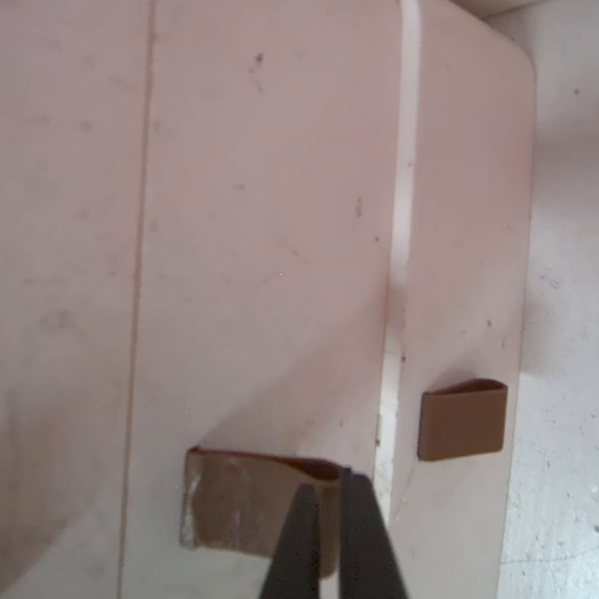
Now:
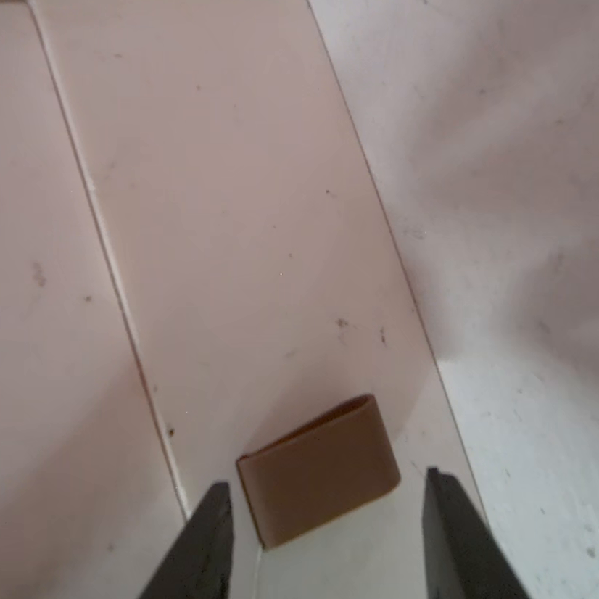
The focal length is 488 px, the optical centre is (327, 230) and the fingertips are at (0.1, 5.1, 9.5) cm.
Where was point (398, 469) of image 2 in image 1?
[503, 440]
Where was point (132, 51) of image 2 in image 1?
[451, 66]
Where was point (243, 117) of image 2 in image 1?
[487, 149]
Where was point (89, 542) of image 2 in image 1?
[331, 414]
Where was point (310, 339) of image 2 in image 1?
[474, 327]
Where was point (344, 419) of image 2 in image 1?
[489, 393]
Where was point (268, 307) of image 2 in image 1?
[463, 295]
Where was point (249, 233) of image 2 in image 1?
[468, 237]
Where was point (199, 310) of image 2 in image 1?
[433, 279]
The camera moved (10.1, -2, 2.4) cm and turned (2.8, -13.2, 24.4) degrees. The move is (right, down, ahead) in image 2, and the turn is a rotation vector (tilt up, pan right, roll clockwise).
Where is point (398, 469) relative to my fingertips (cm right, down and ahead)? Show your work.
In image 1: (503, 440)
Lens distortion: small
Corrected for the turn = (503, 440) rotated by (-2.8, 13.2, -24.4) degrees = (740, 367)
Disparity in x = 740 - 398 = 342 px
Pixels from centre = 740 - 327 = 413 px
Depth = (focal length · move right - pixels from centre · move ahead) / disparity = (488 · 10.1 - 413 · 2.4) / 342 = (4928.8 - 991.2) / 342 = 3937.6 / 342 = 11.5 cm
Right of the camera ≈ 1.7 cm
Down from the camera ≈ 5.3 cm
Offset = (right, down, depth) - fingertips = (1.7, 5.3, 11.5) - (0.1, 5.1, 9.5) = (1.6, 0.2, 2.0) cm
Between the fingers? no
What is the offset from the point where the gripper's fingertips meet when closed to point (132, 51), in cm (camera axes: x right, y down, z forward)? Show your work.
In image 1: (451, 66)
Lens distortion: small
Corrected for the turn = (451, 66) rotated by (-2.8, 13.2, -24.4) degrees = (492, 18)
Disparity in x = 492 - 132 = 360 px
Pixels from centre = 492 - 327 = 165 px
Depth = (focal length · move right - pixels from centre · move ahead) / disparity = (488 · 10.1 - 165 · 2.4) / 360 = (4928.8 - 396) / 360 = 4532.8 / 360 = 12.6 cm
Right of the camera ≈ -5.0 cm
Down from the camera ≈ -4.3 cm
Offset = (right, down, depth) - fingertips = (-5.0, -4.3, 12.6) - (0.1, 5.1, 9.5) = (-5.1, -9.4, 3.1) cm
Between the fingers? no
